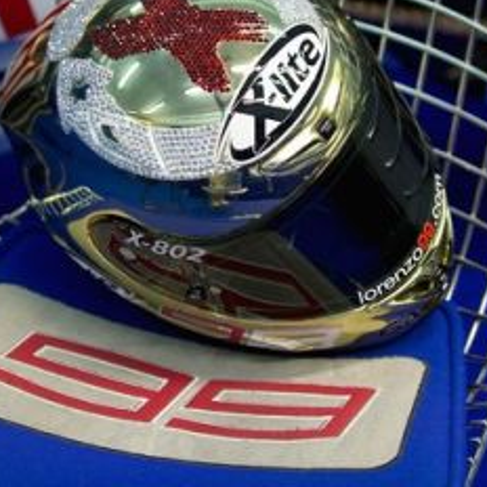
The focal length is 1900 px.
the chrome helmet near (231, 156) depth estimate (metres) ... 1.2
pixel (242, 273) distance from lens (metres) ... 1.3
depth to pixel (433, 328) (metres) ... 1.4
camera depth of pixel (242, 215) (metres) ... 1.3
